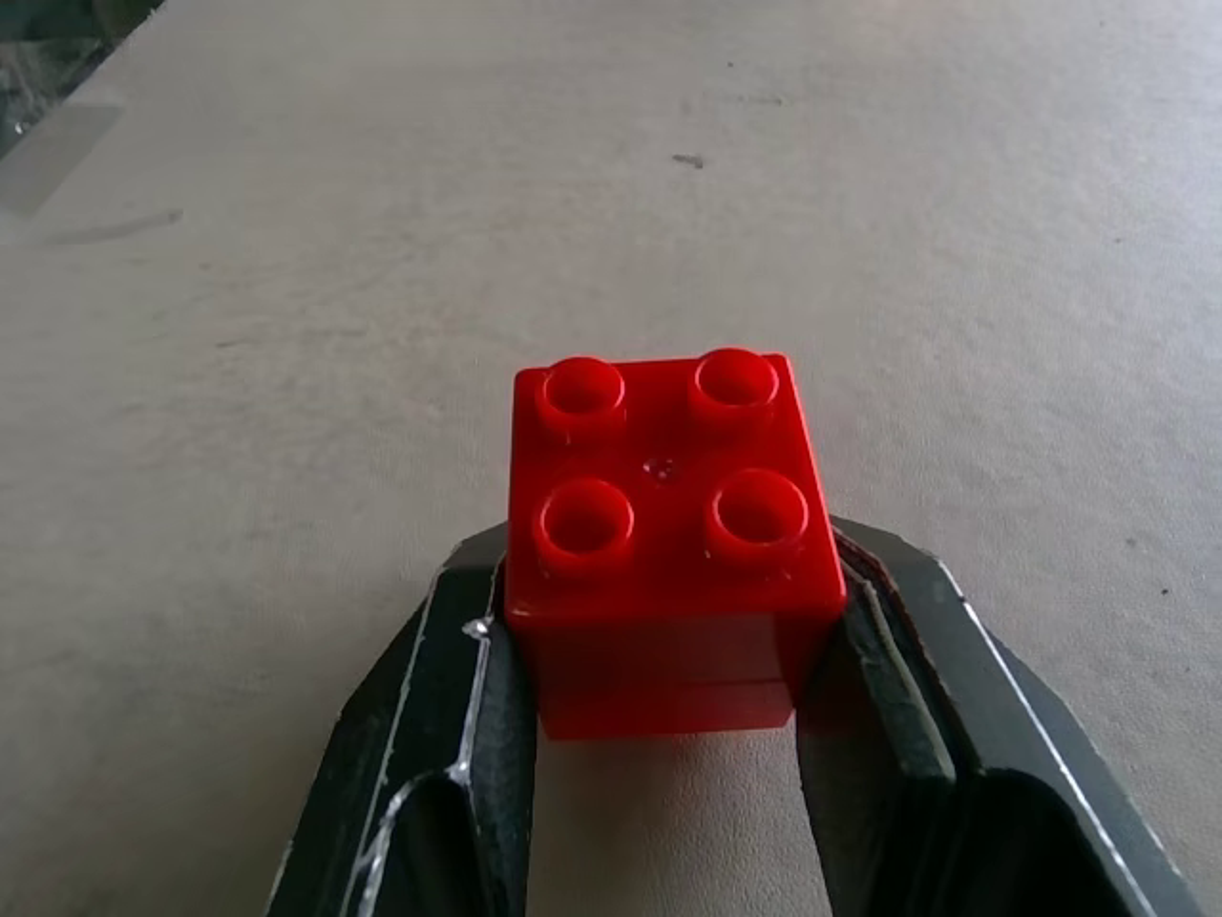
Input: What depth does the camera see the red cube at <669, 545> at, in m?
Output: 0.072 m
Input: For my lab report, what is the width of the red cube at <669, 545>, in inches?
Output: 1.2 in
